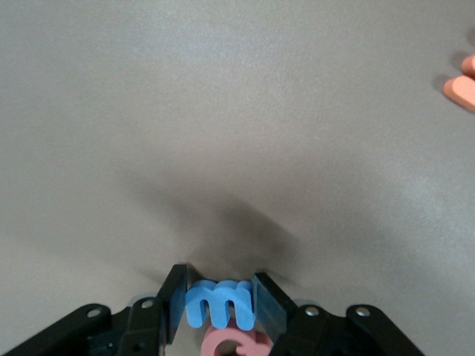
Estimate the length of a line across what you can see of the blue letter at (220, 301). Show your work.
True size: about 2.6 cm
Opposite edges: (219, 329), (221, 281)
Size in pixels = sqrt((221 - 219)^2 + (329 - 281)^2) = 48 px
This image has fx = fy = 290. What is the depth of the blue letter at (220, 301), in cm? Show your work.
Depth = focal length * true size / size in pixels = 290 * 2.6 / 48 = 15.7 cm
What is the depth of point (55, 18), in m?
0.141
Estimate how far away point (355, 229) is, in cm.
14.7
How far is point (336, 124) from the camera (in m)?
0.139
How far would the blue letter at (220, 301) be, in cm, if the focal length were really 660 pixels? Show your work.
Depth = focal length * true size / size in pixels = 660 * 2.6 / 48 = 35.8 cm
